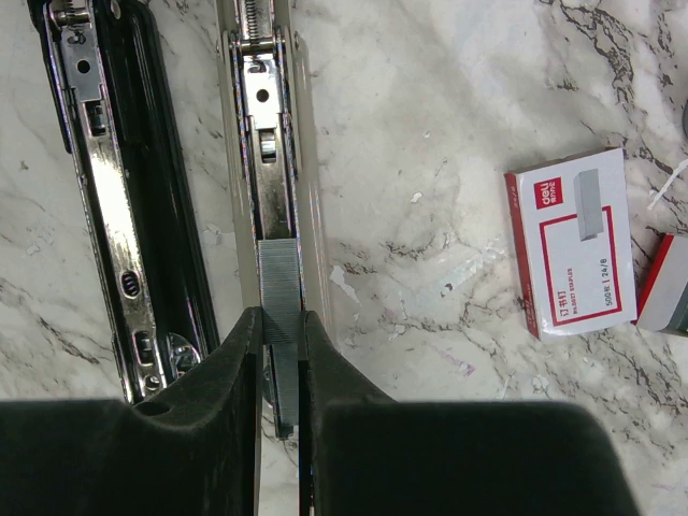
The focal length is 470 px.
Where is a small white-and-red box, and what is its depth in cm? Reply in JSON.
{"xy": [567, 192], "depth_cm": 17.0}
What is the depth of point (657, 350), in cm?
19.7
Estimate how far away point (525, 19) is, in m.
0.165
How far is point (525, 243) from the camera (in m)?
0.177
